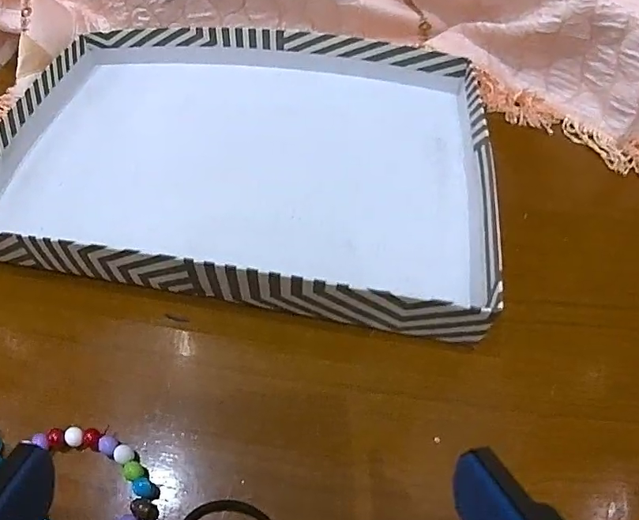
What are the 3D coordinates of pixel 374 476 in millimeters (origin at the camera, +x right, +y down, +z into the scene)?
(26, 93, 196)

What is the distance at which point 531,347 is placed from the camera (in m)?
0.24

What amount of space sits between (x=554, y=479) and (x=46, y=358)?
266mm

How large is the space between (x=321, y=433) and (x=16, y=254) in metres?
0.20

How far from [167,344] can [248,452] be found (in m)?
0.07

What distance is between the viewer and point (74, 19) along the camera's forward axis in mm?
360

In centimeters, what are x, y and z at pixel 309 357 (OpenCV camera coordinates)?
(-0.5, 4.7, 23.1)

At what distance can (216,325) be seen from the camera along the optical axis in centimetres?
23.9

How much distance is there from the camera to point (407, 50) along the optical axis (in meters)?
0.34

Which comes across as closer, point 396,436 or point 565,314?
point 396,436

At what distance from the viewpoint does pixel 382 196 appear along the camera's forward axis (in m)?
0.29

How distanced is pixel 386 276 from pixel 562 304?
0.11 metres

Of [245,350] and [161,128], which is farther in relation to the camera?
[161,128]

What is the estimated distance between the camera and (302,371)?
22.6cm

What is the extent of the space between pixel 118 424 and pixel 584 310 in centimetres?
26.2

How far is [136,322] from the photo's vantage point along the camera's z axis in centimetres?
23.8

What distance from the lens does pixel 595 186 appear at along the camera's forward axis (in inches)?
12.74

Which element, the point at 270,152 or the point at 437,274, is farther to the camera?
the point at 270,152

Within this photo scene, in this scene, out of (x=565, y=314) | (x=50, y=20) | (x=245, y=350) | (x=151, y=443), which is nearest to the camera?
(x=151, y=443)

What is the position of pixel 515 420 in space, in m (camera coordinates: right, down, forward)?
(0.098, 0.075, 0.214)

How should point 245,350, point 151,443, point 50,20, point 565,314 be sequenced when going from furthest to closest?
point 50,20 → point 565,314 → point 245,350 → point 151,443

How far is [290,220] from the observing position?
0.28m
